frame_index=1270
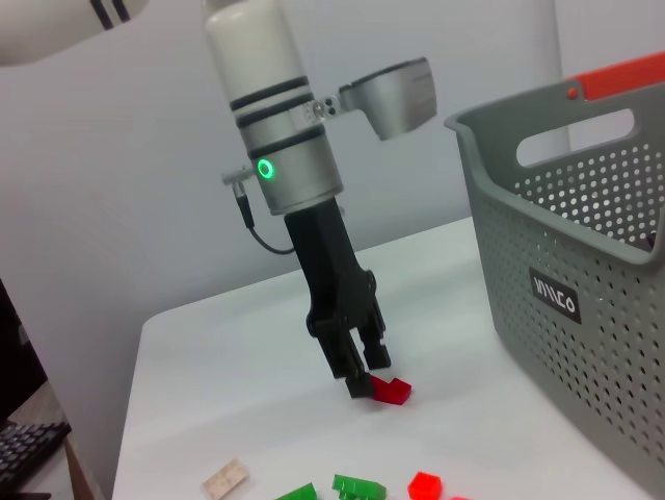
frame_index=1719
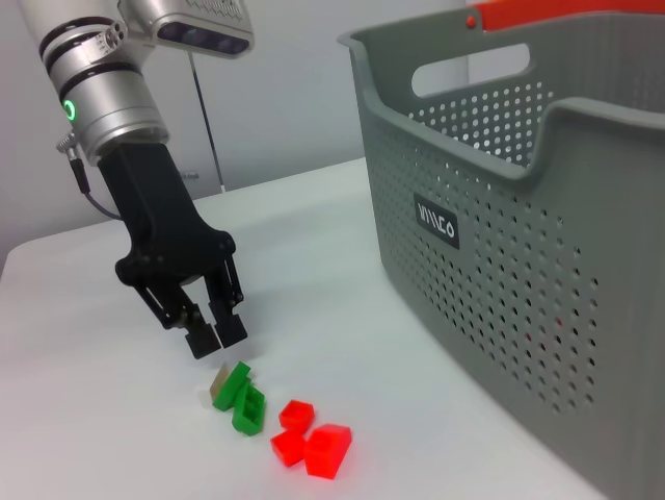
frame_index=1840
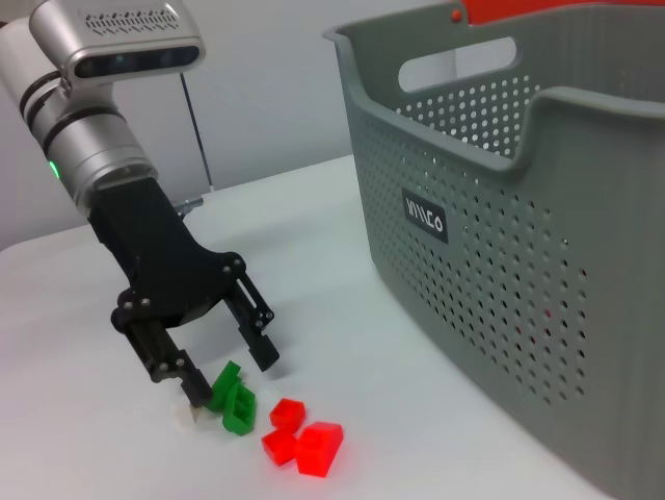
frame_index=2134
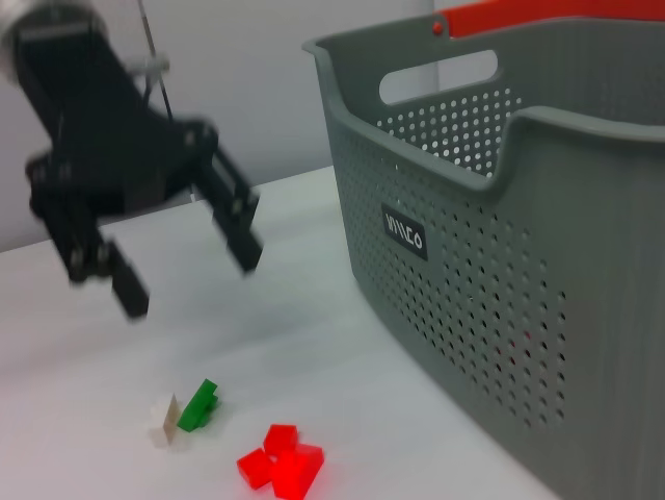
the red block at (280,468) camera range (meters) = 0.348
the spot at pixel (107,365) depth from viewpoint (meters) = 0.483
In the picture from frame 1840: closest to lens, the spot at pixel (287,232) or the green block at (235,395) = green block at (235,395)
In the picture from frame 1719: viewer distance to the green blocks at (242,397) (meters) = 0.395
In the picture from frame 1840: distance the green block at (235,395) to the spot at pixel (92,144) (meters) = 0.178
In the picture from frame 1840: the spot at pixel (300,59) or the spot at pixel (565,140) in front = spot at pixel (565,140)
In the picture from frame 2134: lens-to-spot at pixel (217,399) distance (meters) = 0.427
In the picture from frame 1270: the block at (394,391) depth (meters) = 0.493
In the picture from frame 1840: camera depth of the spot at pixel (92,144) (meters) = 0.388
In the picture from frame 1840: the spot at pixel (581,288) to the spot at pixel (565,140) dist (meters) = 0.063
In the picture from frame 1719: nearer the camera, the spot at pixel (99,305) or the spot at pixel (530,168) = spot at pixel (530,168)
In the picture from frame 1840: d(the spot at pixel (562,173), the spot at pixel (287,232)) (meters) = 0.407
